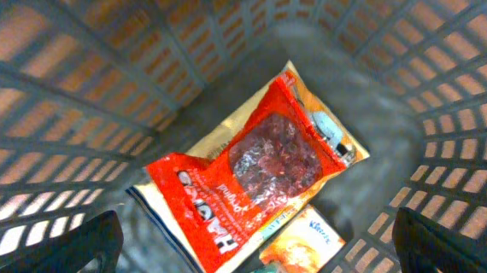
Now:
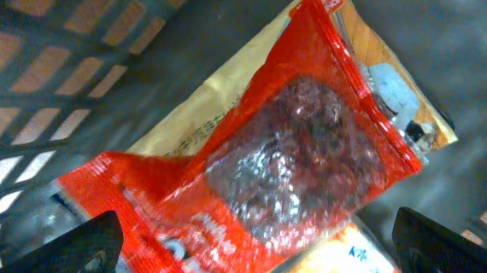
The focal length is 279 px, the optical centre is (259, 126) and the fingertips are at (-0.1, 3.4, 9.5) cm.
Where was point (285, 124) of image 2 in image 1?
[267, 136]
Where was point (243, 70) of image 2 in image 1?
[243, 116]
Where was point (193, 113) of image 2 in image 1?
[215, 140]
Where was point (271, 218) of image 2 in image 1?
[261, 190]
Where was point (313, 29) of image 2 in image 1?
[280, 92]
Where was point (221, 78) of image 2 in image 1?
[231, 120]
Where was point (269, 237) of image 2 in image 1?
[261, 201]
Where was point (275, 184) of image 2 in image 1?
[263, 169]
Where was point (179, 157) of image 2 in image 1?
[209, 159]
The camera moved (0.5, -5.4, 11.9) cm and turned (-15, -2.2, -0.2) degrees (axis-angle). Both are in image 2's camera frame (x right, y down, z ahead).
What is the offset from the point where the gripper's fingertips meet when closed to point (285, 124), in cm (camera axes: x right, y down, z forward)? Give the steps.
In image 1: (267, 136)
Lens distortion: small
Corrected for the turn = (267, 136) rotated by (15, 2.2, 0.2) degrees = (278, 62)
Shift in y = 62 - 124 = -62 px
Pixels from centre = 62 - 126 = -64 px
Depth = (focal length · move down - pixels from centre · move ahead) / shift = (279 · (-5.4) - (-64) · 11.9) / (-62) = (-1506.6 - (-761.6)) / (-62) = -745 / (-62) = 12.0 cm
Right of the camera = (x - centre x) · depth / focal length = (285 - 259) · 12.0 / 279 = 1.1 cm
Down from the camera = (y - centre y) · depth / focal length = (124 - 126) · 12.0 / 279 = -0.1 cm
Offset = (right, down, depth) - fingertips = (1.1, -0.1, 12.0) - (-0.1, 3.4, 9.5) = (1.2, -3.5, 2.5) cm
Between the fingers? no
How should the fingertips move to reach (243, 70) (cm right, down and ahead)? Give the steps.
In image 1: (243, 116)
Lens distortion: small
Corrected for the turn = (243, 116) rotated by (15, 2.2, 0.2) degrees = (253, 40)
Shift in y = 40 - 70 = -30 px
Pixels from centre = 40 - 126 = -86 px
Depth = (focal length · move down - pixels from centre · move ahead) / shift = (279 · (-5.4) - (-86) · 11.9) / (-30) = (-1506.6 - (-1023.4)) / (-30) = -483.2 / (-30) = 16.1 cm
Right of the camera = (x - centre x) · depth / focal length = (243 - 259) · 16.1 / 279 = -0.9 cm
Down from the camera = (y - centre y) · depth / focal length = (70 - 126) · 16.1 / 279 = -3.2 cm
Offset = (right, down, depth) - fingertips = (-0.9, -3.2, 16.1) - (-0.1, 3.4, 9.5) = (-0.8, -6.6, 6.6) cm
Between the fingers? no
